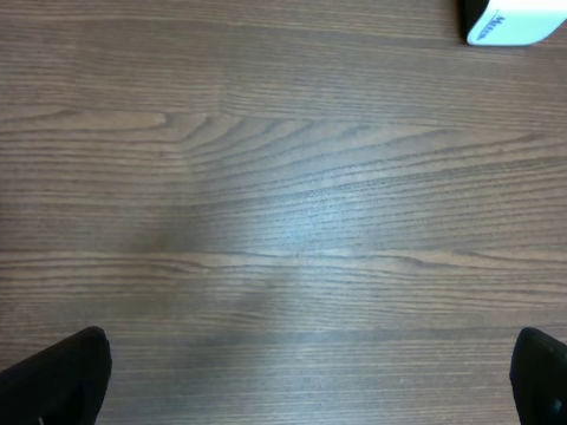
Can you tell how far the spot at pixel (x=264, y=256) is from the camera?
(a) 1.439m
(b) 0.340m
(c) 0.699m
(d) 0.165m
(b)
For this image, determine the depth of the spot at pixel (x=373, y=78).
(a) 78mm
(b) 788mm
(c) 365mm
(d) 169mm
(c)
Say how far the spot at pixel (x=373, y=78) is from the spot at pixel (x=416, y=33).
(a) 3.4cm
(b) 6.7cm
(b)
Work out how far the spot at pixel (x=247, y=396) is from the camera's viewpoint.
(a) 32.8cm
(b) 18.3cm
(a)
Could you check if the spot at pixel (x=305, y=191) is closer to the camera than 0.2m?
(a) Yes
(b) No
(b)
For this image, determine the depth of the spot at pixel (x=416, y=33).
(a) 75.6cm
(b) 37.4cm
(b)
